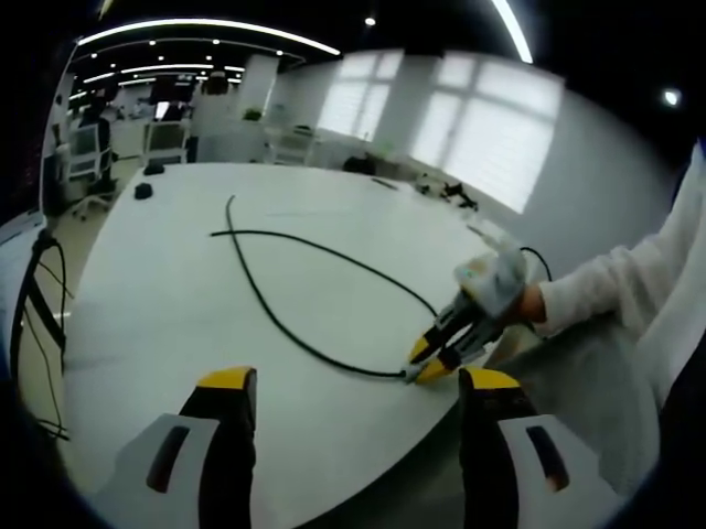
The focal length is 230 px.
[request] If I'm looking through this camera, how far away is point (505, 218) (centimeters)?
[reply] 202.1 centimeters
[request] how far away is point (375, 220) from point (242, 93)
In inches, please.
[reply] 202.2 inches
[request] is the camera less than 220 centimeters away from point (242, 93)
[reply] no
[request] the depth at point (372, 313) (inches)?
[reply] 15.0 inches
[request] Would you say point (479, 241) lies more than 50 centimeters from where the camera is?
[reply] yes
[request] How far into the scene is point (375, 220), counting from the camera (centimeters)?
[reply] 76.2 centimeters
